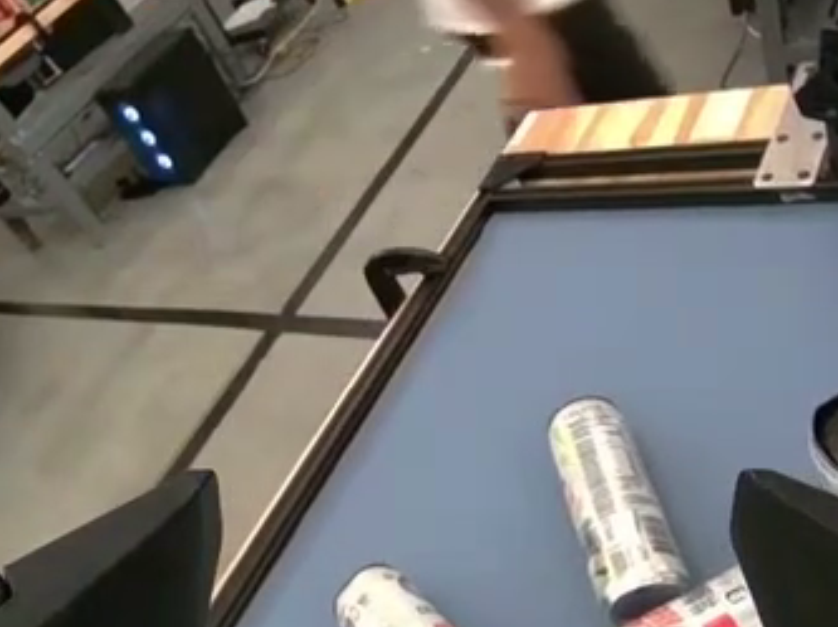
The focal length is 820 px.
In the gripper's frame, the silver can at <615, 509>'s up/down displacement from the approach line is 204 millimetres down.
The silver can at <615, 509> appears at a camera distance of 509 millimetres.
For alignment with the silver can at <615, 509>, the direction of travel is right.
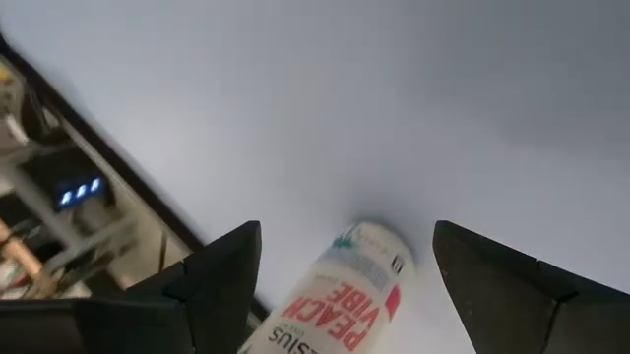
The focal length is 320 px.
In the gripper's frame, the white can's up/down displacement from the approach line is 63 millimetres down.
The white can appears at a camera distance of 159 millimetres.
